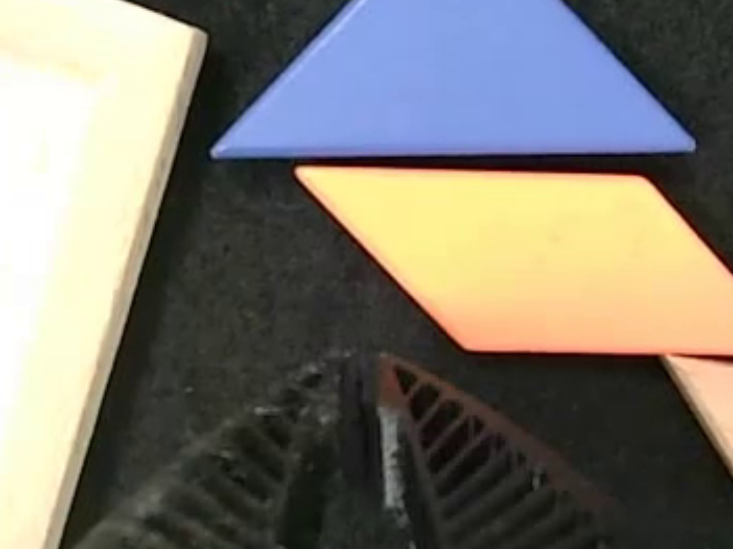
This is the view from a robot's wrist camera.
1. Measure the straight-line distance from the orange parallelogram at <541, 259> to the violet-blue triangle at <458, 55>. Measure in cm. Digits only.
3.1
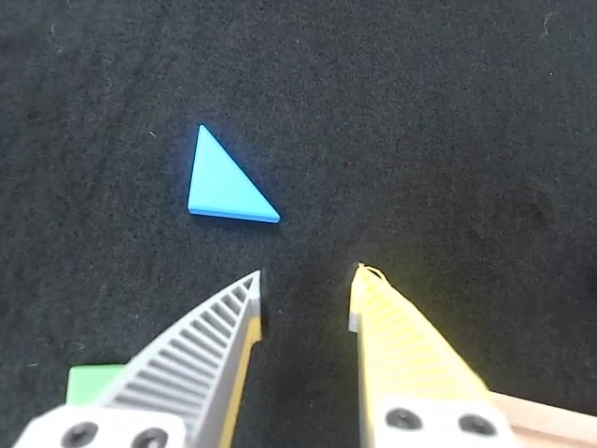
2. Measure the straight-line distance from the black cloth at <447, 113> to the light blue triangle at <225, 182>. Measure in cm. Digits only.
10.3
